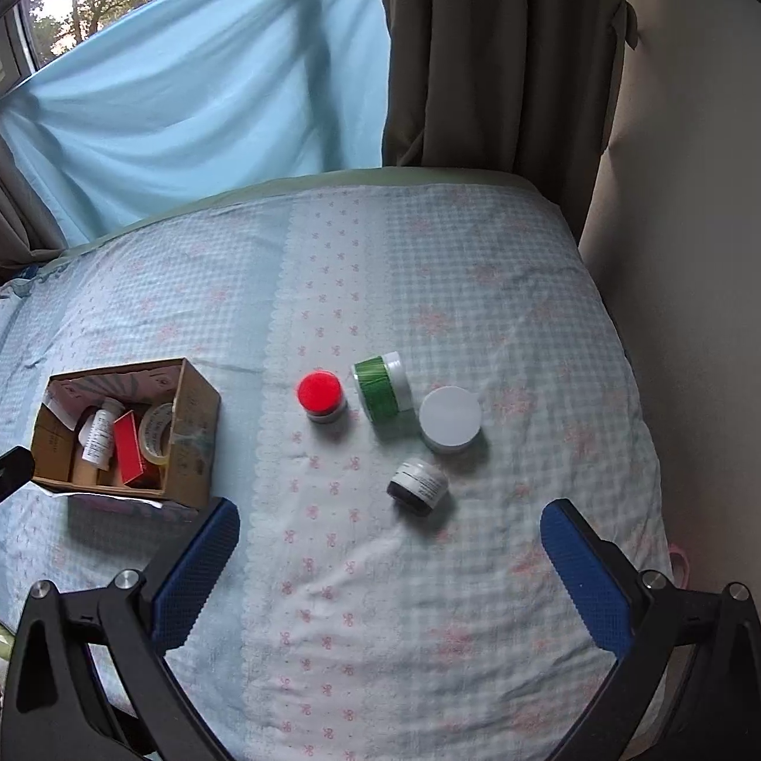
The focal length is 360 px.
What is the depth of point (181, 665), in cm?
28.9
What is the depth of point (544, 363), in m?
0.426
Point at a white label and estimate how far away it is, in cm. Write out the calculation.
Position in the image: (419, 477)
Opposite edges: (398, 468), (440, 498)
Apparent size = √((440 - 398)² + (498 - 468)²) = 52 px
Physical size ≈ 5.1 cm
Depth = focal length × physical size / apparent size = 360 × 5.1 / 52 = 35.3 cm
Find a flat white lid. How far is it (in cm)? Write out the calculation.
Position in the image: (451, 419)
Opposite edges: (442, 386), (458, 451)
Apparent size = √((458 - 442)² + (451 - 386)²) = 67 px
Physical size ≈ 7.2 cm
Depth = focal length × physical size / apparent size = 360 × 7.2 / 67 = 38.7 cm
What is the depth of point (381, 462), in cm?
39.8
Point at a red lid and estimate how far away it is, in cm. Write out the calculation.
Position in the image: (321, 396)
Opposite edges: (297, 392), (342, 392)
Apparent size = 342 - 297 = 45 px
Physical size ≈ 5.2 cm
Depth = focal length × physical size / apparent size = 360 × 5.2 / 45 = 41.6 cm
